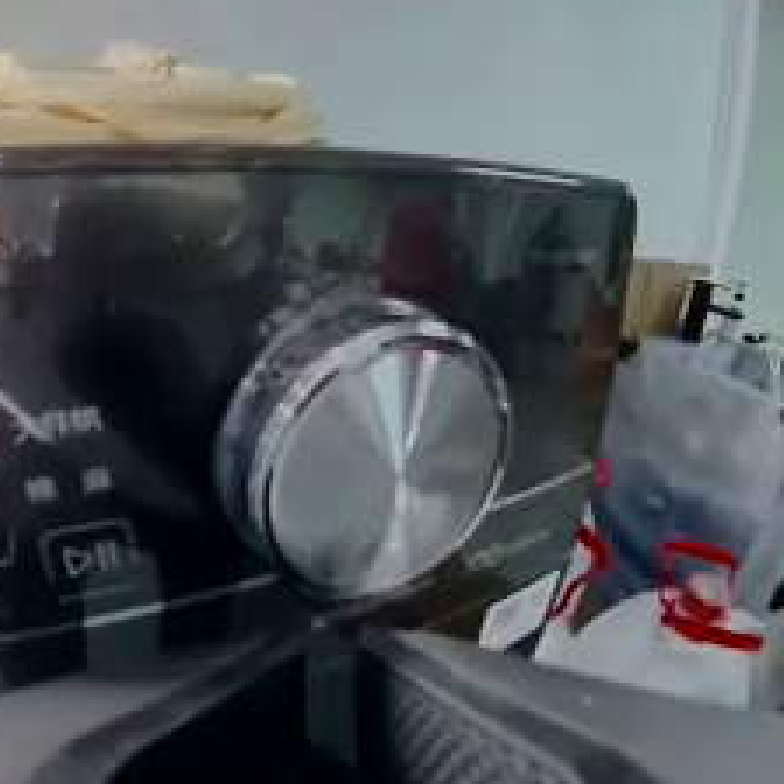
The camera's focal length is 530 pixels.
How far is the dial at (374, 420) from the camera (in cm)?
11.4
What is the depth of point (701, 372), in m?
1.076
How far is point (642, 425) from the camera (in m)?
1.240
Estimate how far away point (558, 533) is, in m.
0.150
